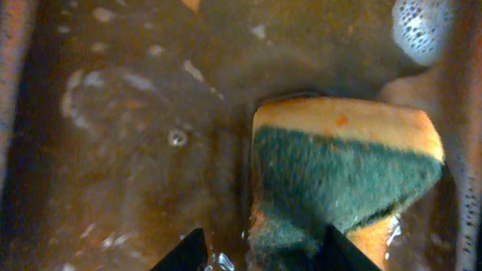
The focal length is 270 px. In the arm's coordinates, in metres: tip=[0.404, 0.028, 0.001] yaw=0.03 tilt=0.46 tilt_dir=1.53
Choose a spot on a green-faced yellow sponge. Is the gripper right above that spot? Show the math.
Green-faced yellow sponge: pixel (346, 153)
Going straight down, the gripper lands at: (263, 242)
Offset right in the image ≈ 0.024 m
Offset up in the image ≈ 0.031 m
Image right, in the arm's axes = (cos(yaw), sin(yaw)) = (cos(0.03), sin(0.03)) = (1.000, 0.030)
Image up, in the arm's axes = (-sin(yaw), cos(yaw)) = (-0.030, 1.000)
Move = offset right * image right + offset up * image up = 0.024 * (1.000, 0.030) + 0.031 * (-0.030, 1.000) = (0.023, 0.032) m
Goal = tip + move = (0.404, 0.028) + (0.023, 0.032) = (0.427, 0.060) m
Length of the move = sqrt(0.023^2 + 0.032^2) = 0.039 m
Lined up (within 0.02 m)? 0.039 >= 0.02, so no
